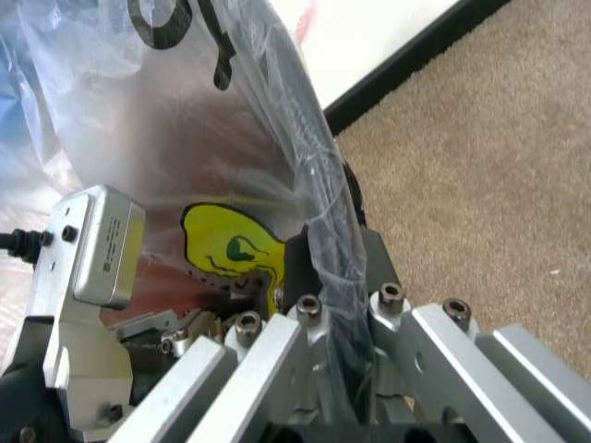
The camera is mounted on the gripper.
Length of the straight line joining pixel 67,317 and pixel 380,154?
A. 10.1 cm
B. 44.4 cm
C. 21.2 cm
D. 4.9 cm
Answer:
B. 44.4 cm
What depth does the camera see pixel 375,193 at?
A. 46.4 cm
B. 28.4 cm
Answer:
A. 46.4 cm
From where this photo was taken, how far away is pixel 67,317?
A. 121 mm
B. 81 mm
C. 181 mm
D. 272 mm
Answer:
A. 121 mm
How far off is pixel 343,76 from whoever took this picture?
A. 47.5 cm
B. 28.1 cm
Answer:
A. 47.5 cm
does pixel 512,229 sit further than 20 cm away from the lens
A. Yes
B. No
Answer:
A. Yes
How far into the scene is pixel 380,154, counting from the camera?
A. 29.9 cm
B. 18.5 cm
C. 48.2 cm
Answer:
C. 48.2 cm
